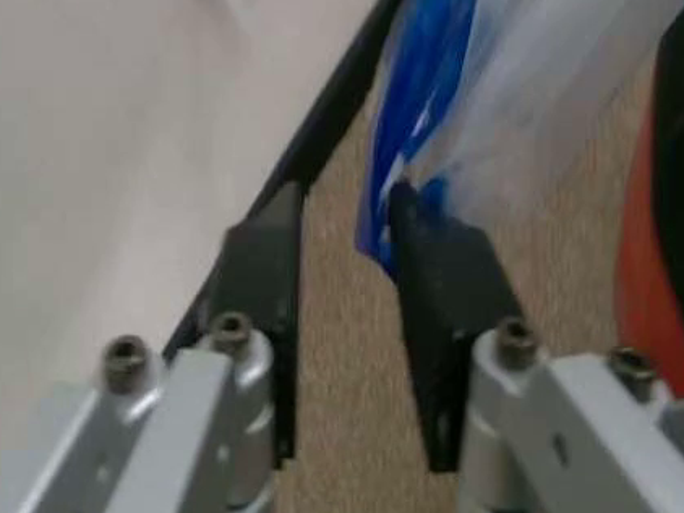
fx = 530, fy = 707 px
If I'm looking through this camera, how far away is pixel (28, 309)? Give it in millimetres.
Roughly 333 mm
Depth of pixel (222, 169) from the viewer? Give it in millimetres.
Roughly 416 mm
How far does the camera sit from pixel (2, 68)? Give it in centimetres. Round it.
Roughly 27 cm
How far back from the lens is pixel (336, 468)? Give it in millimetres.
Roughly 419 mm
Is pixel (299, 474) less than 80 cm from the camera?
Yes
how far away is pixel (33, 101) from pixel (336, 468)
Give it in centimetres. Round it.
Roughly 29 cm
